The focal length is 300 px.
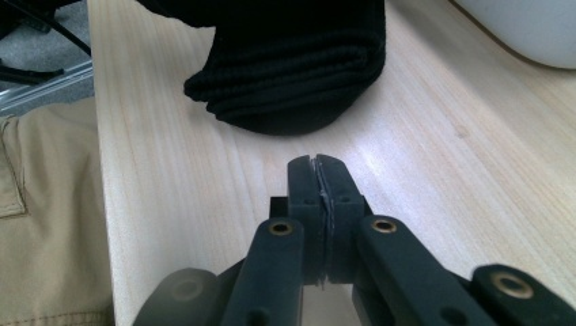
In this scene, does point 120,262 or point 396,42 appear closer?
point 120,262

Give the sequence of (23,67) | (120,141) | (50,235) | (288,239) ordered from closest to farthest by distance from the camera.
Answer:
(288,239) < (120,141) < (50,235) < (23,67)

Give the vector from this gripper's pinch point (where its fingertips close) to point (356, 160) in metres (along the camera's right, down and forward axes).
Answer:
(0.019, -0.007, 0.008)

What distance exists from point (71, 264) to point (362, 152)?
0.789ft

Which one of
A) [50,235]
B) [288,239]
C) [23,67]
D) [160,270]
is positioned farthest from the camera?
[23,67]

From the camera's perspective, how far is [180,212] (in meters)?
0.12

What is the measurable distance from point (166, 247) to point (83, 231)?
0.17m

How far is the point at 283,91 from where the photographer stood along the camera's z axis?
12.7 cm

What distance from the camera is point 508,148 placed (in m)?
0.12

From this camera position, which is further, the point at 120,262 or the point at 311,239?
the point at 120,262

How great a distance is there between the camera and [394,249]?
0.197 feet

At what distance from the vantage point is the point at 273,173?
0.12 metres

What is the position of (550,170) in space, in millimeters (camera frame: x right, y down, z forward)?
(98, 3, 109)

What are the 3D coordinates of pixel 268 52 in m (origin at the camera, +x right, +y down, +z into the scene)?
(-0.008, -0.048, 0.127)

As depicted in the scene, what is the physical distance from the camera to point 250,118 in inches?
5.15

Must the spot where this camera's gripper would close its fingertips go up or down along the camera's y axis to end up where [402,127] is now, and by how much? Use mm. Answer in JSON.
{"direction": "up", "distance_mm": 22}

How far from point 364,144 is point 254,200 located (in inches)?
2.01

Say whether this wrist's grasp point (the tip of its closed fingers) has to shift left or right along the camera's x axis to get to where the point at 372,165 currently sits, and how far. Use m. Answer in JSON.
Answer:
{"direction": "right", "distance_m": 0.026}

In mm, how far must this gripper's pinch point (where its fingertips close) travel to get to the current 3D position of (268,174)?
20

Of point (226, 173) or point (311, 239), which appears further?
point (226, 173)

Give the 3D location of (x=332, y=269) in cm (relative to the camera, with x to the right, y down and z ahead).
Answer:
(1.1, 2.7, 7.3)

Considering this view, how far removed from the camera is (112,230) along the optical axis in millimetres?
122

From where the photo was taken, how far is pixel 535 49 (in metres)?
0.12

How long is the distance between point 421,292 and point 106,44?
0.677 feet

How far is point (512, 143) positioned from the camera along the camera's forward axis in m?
0.12

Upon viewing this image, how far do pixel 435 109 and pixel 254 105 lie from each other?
78mm

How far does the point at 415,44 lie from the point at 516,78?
47 millimetres
